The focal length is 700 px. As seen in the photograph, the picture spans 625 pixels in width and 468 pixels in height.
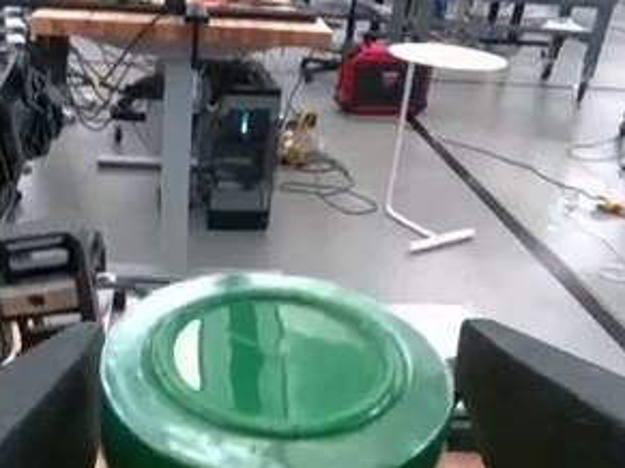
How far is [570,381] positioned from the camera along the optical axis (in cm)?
8.8

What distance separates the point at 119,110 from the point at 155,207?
639 millimetres

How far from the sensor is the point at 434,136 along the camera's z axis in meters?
3.732

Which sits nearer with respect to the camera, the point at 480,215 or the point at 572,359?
the point at 572,359

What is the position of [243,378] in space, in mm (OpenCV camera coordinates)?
(-9, 19, 93)

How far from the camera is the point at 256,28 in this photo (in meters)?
1.835

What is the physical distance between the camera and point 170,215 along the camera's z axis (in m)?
2.120

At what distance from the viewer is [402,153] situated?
350.1 centimetres

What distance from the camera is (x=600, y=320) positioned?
2.267m

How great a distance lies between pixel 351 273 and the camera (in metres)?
2.359

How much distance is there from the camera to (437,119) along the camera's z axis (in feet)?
12.952

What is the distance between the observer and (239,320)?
0.341 ft

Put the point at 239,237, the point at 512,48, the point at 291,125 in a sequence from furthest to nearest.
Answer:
the point at 512,48 > the point at 291,125 > the point at 239,237

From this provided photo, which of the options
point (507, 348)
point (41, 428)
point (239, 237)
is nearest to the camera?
point (41, 428)

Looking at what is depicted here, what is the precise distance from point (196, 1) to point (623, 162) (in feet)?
7.758

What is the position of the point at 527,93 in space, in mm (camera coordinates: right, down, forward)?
(1323, -882, 4605)

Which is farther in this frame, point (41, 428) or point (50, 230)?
point (50, 230)

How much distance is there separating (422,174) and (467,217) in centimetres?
44.0

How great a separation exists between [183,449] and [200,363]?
0.050ft

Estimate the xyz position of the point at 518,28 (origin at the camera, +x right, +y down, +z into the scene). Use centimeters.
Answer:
(125.2, -126.9, 453.5)

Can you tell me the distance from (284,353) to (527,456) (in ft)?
0.110

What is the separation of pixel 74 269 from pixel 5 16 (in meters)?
1.943

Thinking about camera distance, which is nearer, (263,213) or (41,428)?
(41,428)
